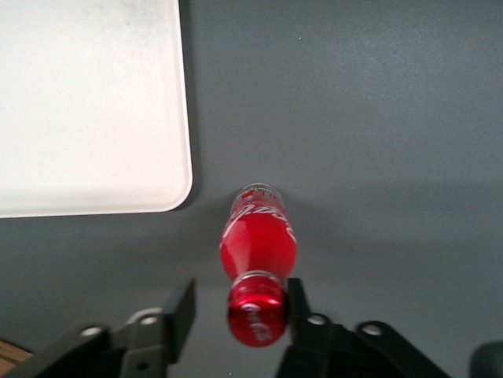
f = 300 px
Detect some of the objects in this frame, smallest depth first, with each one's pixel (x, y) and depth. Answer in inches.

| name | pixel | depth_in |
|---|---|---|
| red bottle | [258, 245] | 6.5 |
| white tray | [93, 111] | 11.1 |

